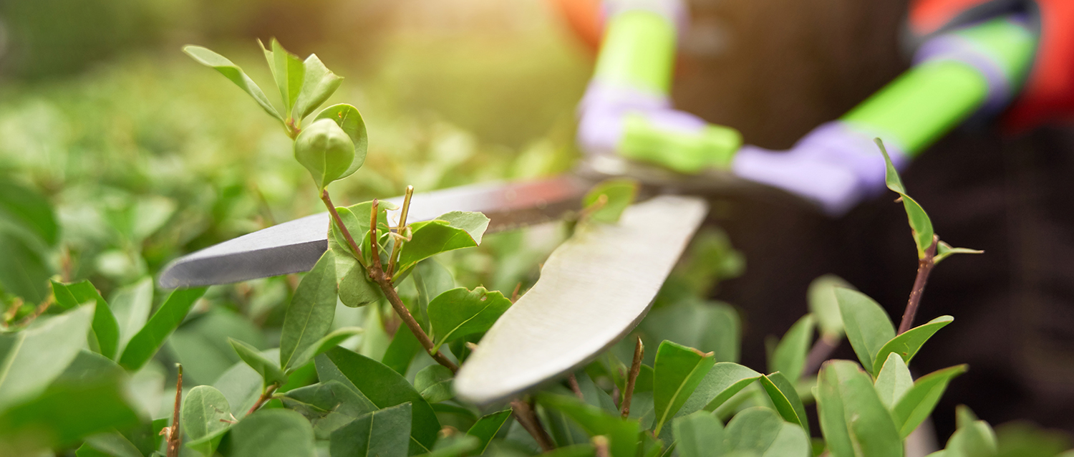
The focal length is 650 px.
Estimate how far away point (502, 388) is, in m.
0.212
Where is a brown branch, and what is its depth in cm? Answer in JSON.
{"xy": [397, 300], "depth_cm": 26.0}
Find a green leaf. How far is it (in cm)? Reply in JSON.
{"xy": [381, 390], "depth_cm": 27.0}
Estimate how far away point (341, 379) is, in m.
0.268
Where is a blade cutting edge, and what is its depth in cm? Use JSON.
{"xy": [581, 299], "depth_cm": 28.5}
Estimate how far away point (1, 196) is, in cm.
42.5
